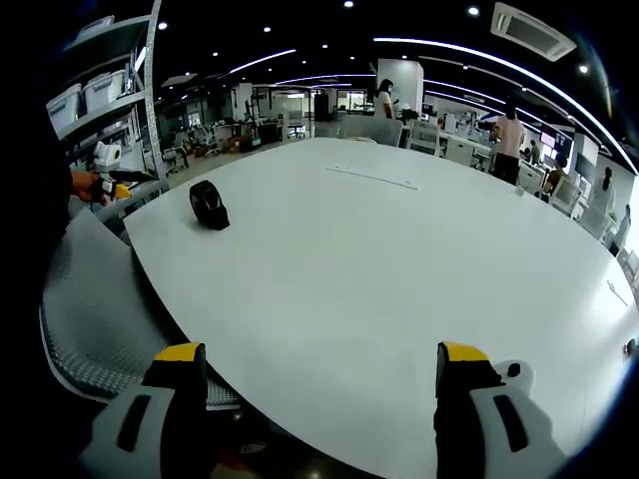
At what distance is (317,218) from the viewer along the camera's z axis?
0.397 metres

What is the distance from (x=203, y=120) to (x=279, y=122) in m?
2.429

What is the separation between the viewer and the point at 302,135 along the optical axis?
16.507 feet

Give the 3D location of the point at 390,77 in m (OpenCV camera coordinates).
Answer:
(1.872, -4.637, 4.124)

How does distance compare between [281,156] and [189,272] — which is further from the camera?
[281,156]

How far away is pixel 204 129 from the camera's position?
4.056 m

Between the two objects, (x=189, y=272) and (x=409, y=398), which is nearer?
(x=409, y=398)

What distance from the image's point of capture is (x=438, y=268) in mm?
284

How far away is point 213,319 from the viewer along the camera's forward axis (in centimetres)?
21.9

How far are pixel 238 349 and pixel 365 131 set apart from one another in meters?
1.376

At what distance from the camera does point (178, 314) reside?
21.8 centimetres

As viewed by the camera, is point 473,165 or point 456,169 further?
point 473,165

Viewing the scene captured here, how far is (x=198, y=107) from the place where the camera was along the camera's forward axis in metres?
4.365

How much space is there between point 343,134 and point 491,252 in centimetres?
127.5

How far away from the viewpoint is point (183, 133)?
12.701 feet

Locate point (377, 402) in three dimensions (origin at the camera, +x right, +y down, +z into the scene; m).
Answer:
(0.051, 0.141, 0.148)

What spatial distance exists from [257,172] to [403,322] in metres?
0.626

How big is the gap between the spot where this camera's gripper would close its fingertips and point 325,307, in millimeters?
113

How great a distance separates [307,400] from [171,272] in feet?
0.918

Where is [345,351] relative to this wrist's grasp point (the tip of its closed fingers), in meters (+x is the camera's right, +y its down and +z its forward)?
(0.020, 0.044, 0.068)

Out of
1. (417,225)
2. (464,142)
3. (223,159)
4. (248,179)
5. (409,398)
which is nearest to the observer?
(409,398)

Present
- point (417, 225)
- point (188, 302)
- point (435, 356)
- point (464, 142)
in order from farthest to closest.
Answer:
point (464, 142) > point (417, 225) > point (188, 302) > point (435, 356)

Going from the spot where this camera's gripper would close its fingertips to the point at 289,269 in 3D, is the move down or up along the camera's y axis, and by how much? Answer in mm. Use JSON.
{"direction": "up", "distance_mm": 31}

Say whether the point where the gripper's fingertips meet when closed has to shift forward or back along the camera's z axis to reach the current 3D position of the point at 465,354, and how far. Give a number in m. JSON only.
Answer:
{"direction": "back", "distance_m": 0.046}

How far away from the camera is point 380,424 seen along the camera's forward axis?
0.130 m

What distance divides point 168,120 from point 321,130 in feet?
14.664

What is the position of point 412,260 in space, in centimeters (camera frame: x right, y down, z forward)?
(13.7, 2.1, 29.9)
